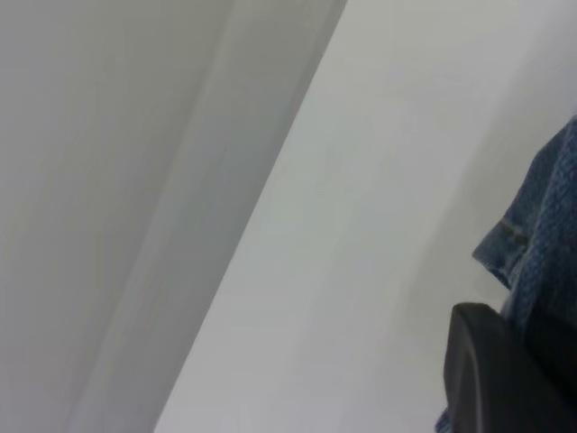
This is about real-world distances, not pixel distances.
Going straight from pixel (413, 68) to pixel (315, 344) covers 14.3 cm.
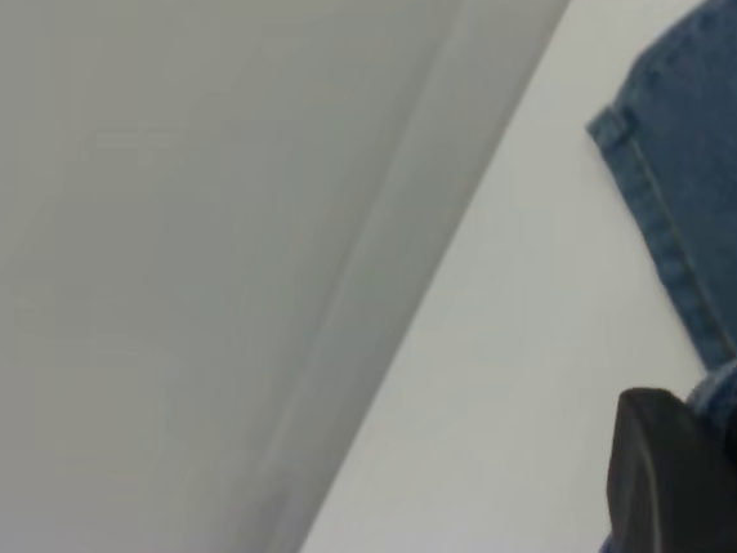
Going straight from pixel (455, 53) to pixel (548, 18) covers 6.7 cm.
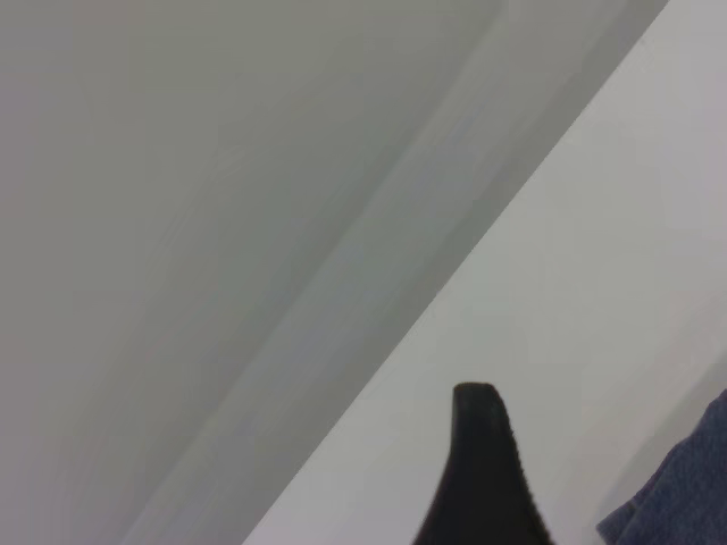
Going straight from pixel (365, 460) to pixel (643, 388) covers 14.1 cm.
